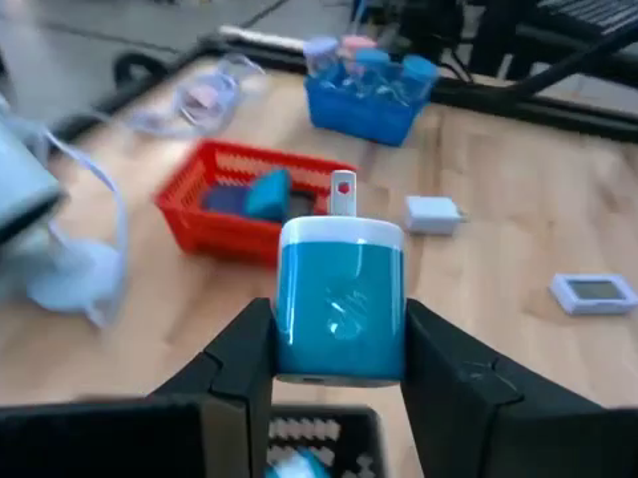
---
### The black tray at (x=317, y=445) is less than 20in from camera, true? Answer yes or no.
Yes.

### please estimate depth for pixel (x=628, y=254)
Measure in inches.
About 17.6in.

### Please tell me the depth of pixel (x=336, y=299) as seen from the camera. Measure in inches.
About 3.5in.

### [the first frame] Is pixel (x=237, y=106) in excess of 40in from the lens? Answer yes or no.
No.

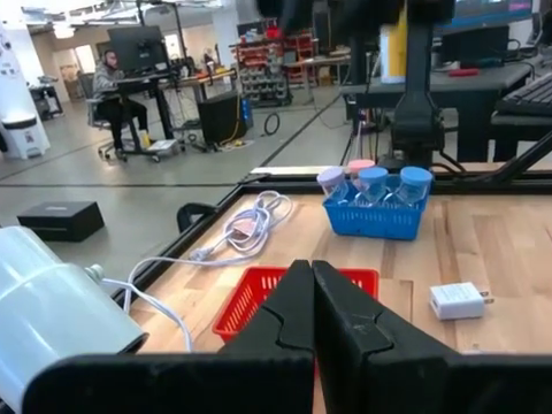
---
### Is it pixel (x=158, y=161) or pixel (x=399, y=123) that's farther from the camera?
Pixel (x=158, y=161).

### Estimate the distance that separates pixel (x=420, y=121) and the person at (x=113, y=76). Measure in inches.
About 154.8in.

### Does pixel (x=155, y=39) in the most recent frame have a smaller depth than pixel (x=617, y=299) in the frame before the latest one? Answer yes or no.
No.

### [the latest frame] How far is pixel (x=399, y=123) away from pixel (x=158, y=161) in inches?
About 155.3in.

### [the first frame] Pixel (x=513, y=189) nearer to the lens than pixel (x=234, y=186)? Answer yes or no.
No.

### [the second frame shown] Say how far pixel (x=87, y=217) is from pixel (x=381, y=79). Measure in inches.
About 96.9in.

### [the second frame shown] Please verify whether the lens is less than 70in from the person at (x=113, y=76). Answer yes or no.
No.

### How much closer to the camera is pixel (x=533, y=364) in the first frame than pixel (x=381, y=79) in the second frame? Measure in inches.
31.0in.

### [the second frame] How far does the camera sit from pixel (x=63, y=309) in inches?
About 11.5in.

